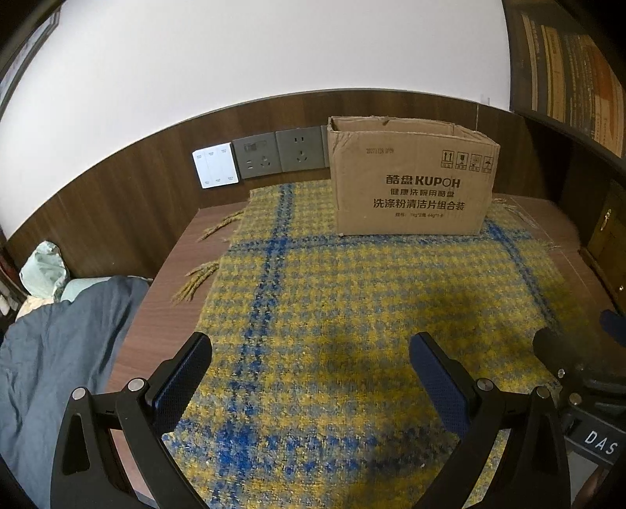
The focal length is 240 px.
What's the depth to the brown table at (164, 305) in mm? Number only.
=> 298
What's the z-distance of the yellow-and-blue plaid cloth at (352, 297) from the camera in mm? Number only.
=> 259
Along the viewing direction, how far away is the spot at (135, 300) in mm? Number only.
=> 526
